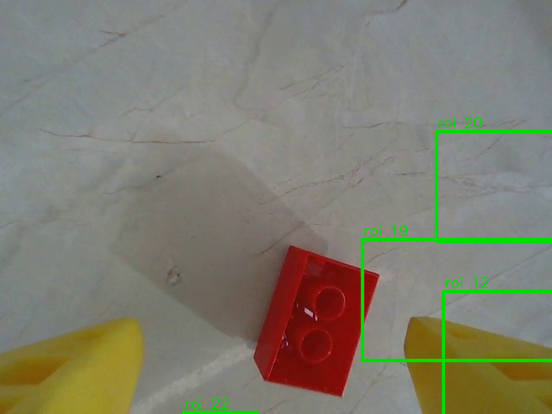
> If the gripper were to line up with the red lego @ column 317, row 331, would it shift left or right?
The side of the gripper that the red lego @ column 317, row 331 is on is the right.
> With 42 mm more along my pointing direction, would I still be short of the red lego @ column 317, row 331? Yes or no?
no
